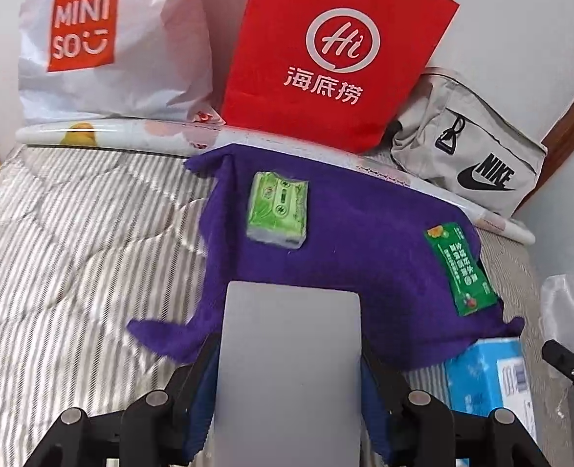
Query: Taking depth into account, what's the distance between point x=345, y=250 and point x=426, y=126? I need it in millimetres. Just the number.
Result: 251
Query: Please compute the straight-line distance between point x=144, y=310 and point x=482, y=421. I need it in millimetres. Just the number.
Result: 227
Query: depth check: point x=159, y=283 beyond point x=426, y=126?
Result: No
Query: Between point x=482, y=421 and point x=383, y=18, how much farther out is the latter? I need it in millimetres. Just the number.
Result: 205
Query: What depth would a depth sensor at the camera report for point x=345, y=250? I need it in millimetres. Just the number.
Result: 306
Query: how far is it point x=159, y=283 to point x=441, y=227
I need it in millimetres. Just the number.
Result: 347
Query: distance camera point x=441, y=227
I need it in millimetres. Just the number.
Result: 370
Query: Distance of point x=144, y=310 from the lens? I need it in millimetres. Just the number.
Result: 211
